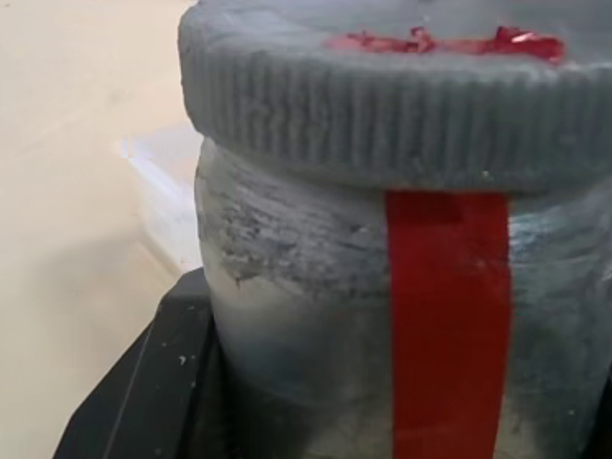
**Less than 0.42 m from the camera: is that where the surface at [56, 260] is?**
yes

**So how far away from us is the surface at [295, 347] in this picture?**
It's roughly 0.061 m from the lens.

